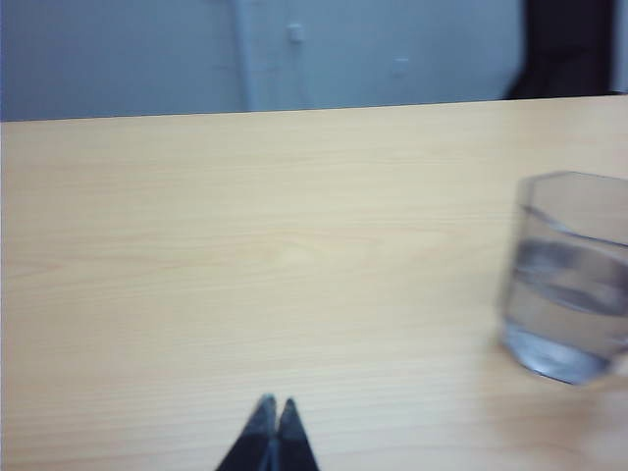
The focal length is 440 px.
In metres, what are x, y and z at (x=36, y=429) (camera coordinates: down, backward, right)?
(0.104, -0.240, -0.154)

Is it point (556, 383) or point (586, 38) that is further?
point (586, 38)

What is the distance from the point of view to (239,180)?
48.9 centimetres

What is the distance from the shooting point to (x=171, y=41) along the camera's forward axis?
165.8 cm

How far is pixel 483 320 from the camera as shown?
0.307m

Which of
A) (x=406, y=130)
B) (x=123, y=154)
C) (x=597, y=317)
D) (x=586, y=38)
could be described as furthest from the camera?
(x=586, y=38)

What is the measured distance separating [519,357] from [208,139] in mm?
462

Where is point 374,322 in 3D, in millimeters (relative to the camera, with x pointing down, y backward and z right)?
(59, -305, 36)

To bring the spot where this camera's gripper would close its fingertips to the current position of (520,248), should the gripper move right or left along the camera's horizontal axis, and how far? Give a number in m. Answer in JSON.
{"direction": "right", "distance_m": 0.116}

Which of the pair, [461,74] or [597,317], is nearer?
[597,317]

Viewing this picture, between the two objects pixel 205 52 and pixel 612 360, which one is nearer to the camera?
pixel 612 360

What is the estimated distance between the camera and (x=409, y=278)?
0.345 meters

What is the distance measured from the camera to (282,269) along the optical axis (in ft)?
1.165

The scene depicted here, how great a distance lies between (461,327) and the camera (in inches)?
11.86

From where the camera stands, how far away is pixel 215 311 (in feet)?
1.034

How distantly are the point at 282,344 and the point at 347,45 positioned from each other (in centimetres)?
166.3

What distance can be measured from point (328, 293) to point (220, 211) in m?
0.161

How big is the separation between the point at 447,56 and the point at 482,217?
158.1cm

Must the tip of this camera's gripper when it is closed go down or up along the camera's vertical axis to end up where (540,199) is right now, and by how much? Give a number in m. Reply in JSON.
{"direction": "up", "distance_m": 0.059}

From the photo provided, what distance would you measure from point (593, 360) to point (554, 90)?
1.433 m

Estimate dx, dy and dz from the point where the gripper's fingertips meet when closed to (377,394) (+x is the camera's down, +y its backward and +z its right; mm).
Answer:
(53, -162, 41)

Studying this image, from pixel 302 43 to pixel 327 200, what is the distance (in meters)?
1.453

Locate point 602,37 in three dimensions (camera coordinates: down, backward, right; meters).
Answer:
(-0.537, -1.202, 0.757)

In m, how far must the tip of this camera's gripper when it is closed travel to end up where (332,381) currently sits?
0.177

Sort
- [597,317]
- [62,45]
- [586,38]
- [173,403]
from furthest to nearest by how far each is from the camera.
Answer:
[62,45], [586,38], [173,403], [597,317]

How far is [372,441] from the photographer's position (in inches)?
9.18

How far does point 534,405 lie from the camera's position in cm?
25.0
